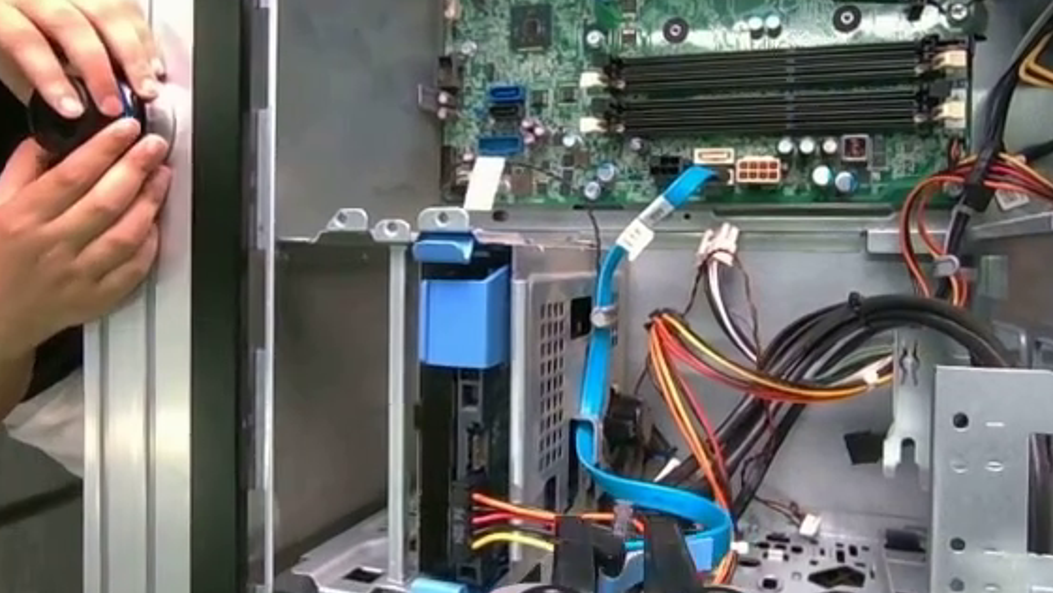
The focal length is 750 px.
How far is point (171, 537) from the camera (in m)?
0.462
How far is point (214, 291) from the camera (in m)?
0.235
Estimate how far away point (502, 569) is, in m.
0.237
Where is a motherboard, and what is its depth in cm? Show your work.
Pixel: (648, 14)
Edge pixels: (446, 1), (972, 6)
Apparent span = √((972 − 446)² + (6 − 1)²) = 526 px
Actual span ≈ 24.3 cm
Distance from the camera = focal length × actual span ÷ apparent span = 750 × 24.3 ÷ 526 = 34.6 cm
